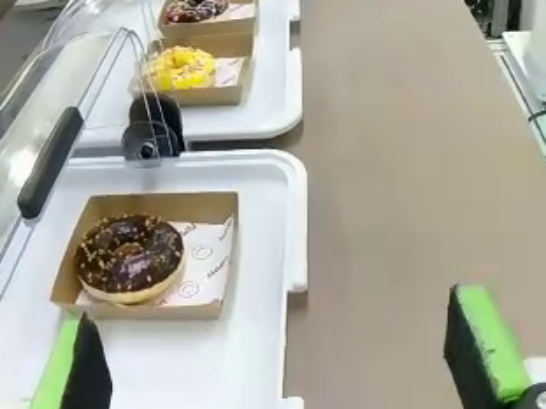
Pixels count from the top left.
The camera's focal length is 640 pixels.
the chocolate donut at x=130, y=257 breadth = 3.5 inches
